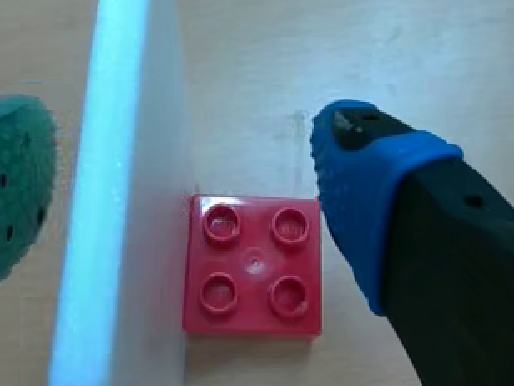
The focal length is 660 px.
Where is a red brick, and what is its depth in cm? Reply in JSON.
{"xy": [254, 266], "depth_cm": 16.2}
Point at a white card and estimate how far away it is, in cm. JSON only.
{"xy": [119, 162], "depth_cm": 8.3}
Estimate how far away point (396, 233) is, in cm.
11.2
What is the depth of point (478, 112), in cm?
20.0
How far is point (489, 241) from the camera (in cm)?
8.7
